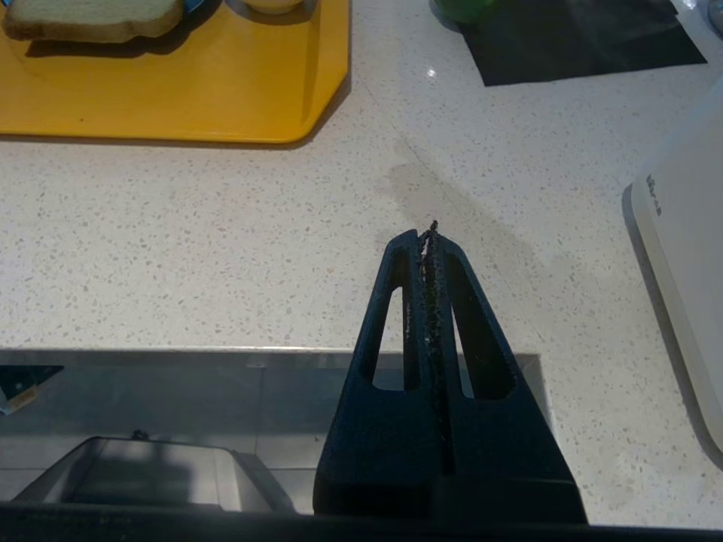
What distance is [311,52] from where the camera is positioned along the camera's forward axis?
44.9cm

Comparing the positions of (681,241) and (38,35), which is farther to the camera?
(38,35)

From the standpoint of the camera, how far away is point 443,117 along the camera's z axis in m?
0.435

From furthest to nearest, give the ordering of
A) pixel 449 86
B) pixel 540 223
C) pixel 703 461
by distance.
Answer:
pixel 449 86, pixel 540 223, pixel 703 461

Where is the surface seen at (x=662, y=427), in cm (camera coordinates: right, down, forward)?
(20.3, 10.5, 31.9)

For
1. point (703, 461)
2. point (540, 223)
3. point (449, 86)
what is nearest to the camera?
point (703, 461)

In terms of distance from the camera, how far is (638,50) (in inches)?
19.49

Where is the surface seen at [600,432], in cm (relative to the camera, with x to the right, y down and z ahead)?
(15.8, 10.7, 31.5)

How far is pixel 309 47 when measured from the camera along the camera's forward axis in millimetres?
460

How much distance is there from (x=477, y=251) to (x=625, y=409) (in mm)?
149

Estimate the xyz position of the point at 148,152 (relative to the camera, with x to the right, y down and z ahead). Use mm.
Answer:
(-172, -96, 397)

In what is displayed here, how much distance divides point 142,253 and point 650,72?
503 millimetres

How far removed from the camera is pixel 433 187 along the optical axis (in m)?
0.398

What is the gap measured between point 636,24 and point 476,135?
0.853 ft

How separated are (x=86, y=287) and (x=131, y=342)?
5.5cm

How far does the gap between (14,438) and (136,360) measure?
40.39 inches

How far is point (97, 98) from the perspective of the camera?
0.419 metres

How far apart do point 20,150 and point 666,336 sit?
20.36 inches

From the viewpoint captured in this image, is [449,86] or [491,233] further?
[449,86]

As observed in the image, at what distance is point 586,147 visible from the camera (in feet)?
1.406

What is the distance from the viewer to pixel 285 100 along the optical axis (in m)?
0.433

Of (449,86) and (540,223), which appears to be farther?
(449,86)

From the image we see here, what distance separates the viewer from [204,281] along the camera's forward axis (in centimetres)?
34.8
